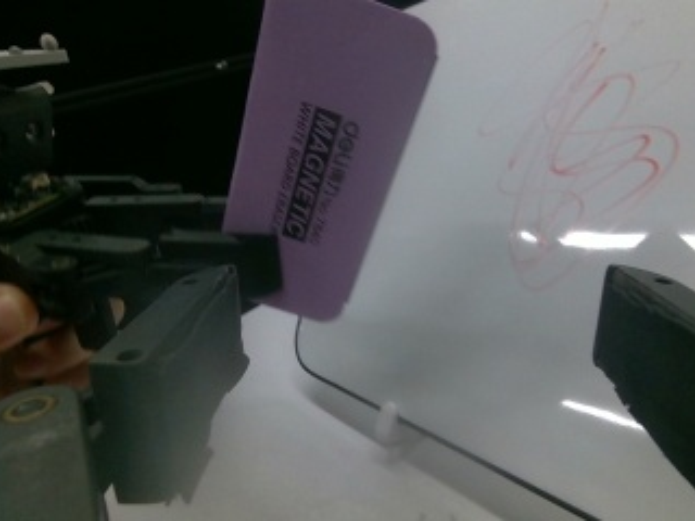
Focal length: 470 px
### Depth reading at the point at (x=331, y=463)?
29.8 centimeters

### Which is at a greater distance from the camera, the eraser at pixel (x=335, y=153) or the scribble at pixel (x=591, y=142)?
the scribble

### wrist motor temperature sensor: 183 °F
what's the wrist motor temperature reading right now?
183 °F

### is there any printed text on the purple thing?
yes, there's dark printed text on it.

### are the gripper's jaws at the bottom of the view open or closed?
wide open

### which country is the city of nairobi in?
kenya

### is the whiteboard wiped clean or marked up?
marked up

